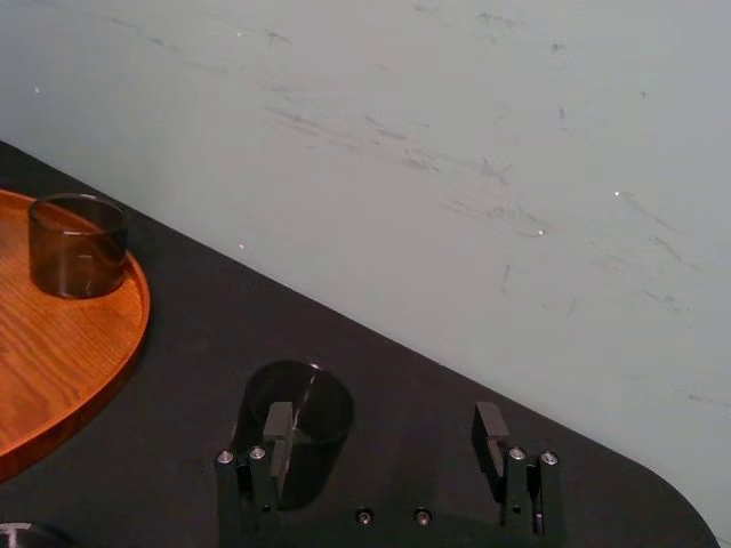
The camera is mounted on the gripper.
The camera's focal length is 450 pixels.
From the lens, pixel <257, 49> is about 16.1 in away.
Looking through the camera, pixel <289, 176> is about 17.4 in away.
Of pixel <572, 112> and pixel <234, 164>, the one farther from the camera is pixel <234, 164>.
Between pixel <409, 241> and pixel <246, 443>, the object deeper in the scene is pixel <409, 241>.
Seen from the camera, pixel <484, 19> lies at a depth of 13.4 in.
